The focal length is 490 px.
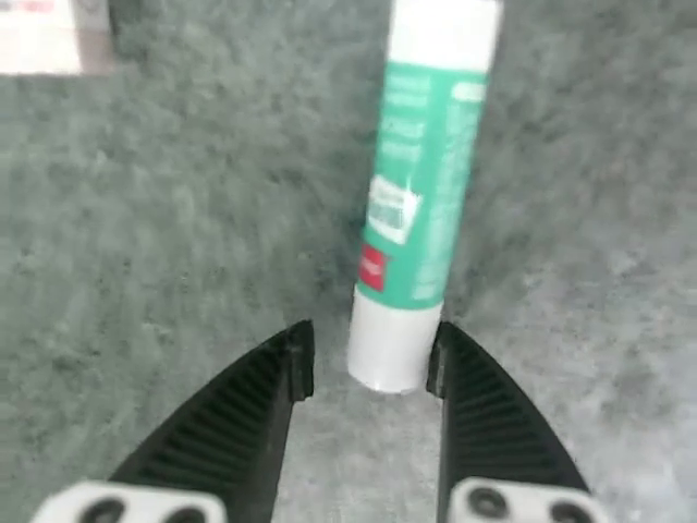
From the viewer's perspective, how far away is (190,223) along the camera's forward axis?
11.8 centimetres

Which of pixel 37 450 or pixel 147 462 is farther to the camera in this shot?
pixel 37 450

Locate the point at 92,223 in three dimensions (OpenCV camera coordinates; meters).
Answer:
(-0.063, -0.009, 0.116)

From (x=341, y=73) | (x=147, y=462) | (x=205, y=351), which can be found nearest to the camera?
(x=147, y=462)

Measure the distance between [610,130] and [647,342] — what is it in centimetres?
6.3

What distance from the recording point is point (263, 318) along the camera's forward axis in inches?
5.07

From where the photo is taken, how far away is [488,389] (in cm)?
10.3

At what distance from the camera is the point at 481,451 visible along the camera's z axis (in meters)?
0.087

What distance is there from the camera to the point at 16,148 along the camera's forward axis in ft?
0.356

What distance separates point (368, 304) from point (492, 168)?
0.044 m

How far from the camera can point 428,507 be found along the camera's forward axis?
15.8 cm

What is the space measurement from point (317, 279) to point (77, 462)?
90 mm

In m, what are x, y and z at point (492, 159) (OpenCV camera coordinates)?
(0.032, -0.024, 0.117)

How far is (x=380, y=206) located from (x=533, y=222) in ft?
0.151

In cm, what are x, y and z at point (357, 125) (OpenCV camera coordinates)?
(0.0, -3.1, 11.2)

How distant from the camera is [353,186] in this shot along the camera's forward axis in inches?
4.61

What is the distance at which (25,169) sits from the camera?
110 mm

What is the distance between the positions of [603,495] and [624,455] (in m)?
0.017

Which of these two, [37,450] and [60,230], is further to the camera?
[37,450]

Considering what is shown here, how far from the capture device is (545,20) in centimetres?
10.6

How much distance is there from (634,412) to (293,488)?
106 mm

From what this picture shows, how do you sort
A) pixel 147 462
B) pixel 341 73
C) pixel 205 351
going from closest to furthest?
pixel 147 462 → pixel 341 73 → pixel 205 351

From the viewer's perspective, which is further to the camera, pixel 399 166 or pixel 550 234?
pixel 550 234
